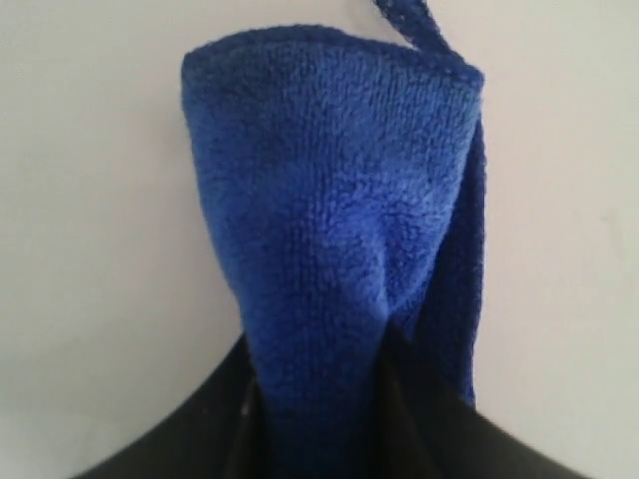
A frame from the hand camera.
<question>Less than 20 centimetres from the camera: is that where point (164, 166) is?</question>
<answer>yes</answer>
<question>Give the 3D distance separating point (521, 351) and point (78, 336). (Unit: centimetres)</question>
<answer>13.0</answer>
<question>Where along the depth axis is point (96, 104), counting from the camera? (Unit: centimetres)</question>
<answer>13.1</answer>
